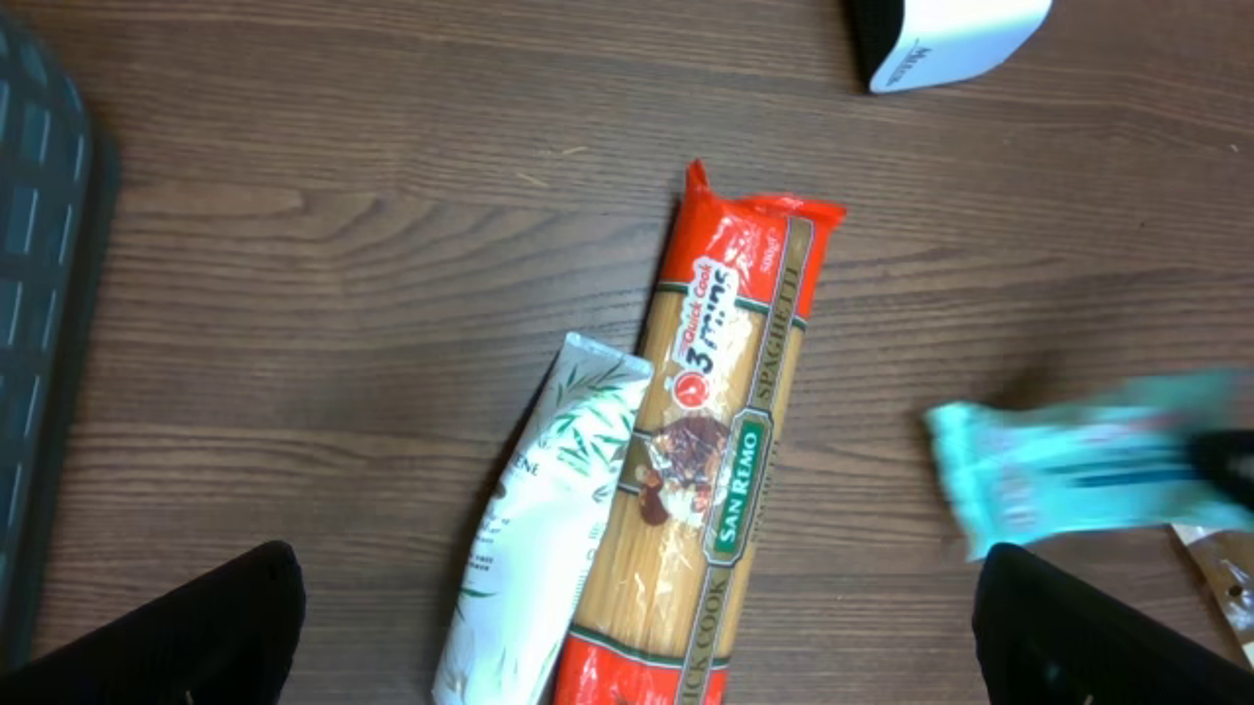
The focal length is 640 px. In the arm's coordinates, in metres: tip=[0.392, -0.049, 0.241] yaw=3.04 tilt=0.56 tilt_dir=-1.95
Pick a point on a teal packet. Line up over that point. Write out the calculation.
Teal packet: pixel (1072, 467)
Spot straight below the gripper: (554, 462)
Gap right in the picture ≈ 0.260 m
Gap up in the picture ≈ -0.005 m
Picture right, in the arm's axes = (cos(yaw), sin(yaw)) = (cos(3.04), sin(3.04)) = (-0.995, 0.101)
Picture up, in the arm's axes = (-sin(yaw), cos(yaw)) = (-0.101, -0.995)
Move = gap right × picture right + gap up × picture up = 0.260 × (-0.995, 0.101) + (-0.005) × (-0.101, -0.995) = (-0.258, 0.031) m
Goal = tip + move = (0.392, -0.049) + (-0.258, 0.031) = (0.134, -0.018) m
Distance to move = √((-0.258)² + 0.031²) = 0.260 m
Lined up to begin with (within 0.02 m)? 0.260 ≥ 0.02, so no
